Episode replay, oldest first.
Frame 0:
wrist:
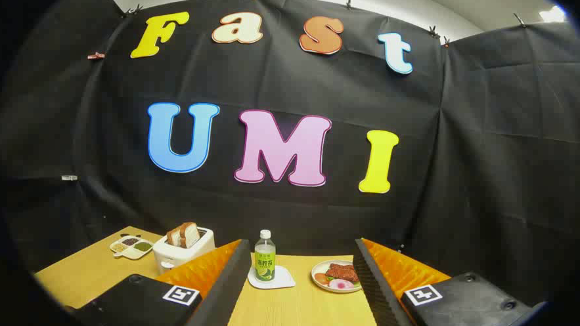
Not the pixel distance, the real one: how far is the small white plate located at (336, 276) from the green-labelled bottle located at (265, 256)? Approx. 0.263 meters.
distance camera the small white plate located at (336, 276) Approx. 0.615 meters.
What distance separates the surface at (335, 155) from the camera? Approx. 0.868 meters.
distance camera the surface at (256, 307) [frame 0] Approx. 0.448 meters.
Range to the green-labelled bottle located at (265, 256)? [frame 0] Approx. 0.570 meters.
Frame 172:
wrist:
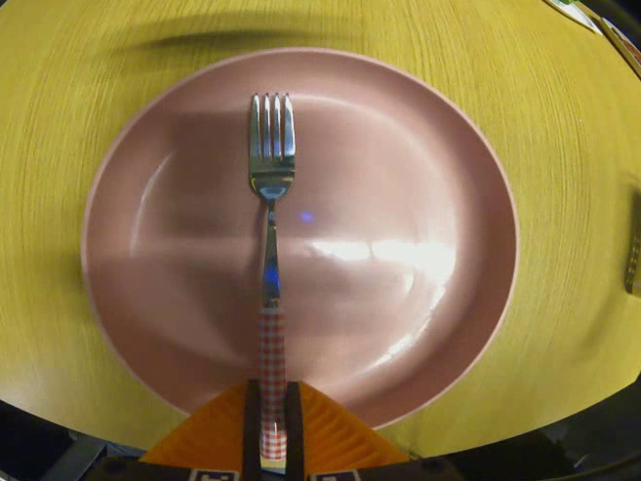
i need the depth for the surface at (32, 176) Approx. 0.135 meters.
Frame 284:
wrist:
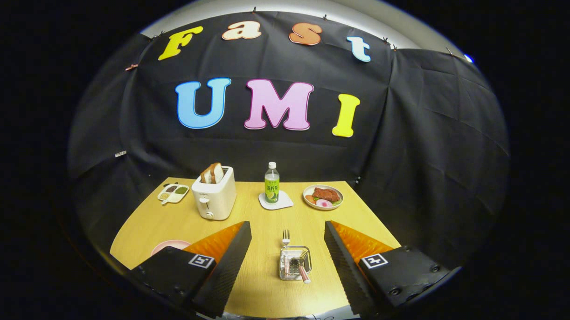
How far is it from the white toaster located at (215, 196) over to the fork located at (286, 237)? Approx. 0.289 meters.
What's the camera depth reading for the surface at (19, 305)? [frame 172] Approx. 0.140 meters.
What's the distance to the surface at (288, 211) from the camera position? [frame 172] Approx. 0.153 meters.
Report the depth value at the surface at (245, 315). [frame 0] Approx. 0.409 meters.
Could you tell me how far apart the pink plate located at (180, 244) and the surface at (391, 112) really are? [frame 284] Approx. 1.392 meters.
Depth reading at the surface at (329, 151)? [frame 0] Approx. 0.864 meters.
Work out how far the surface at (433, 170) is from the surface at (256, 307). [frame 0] Approx. 1.019 meters.
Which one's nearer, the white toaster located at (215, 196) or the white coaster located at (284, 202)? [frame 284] The white toaster.
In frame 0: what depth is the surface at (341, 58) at Approx. 0.828 meters.
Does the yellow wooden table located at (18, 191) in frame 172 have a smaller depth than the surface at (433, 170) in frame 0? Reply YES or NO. YES.
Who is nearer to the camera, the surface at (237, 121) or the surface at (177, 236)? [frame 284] The surface at (177, 236).
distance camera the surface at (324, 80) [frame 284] Approx. 0.756 meters.
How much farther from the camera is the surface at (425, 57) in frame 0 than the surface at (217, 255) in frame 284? 0.768 meters.
